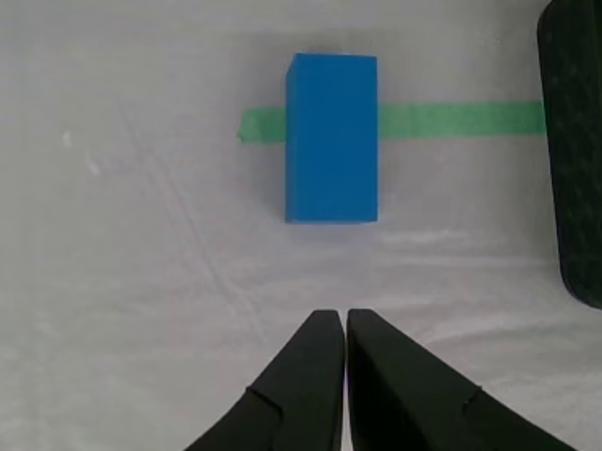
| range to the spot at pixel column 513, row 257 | 355mm |
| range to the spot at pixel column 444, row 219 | 350mm |
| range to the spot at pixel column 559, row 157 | 349mm |
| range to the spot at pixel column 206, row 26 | 334mm |
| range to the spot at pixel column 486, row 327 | 351mm |
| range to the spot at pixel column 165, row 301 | 326mm |
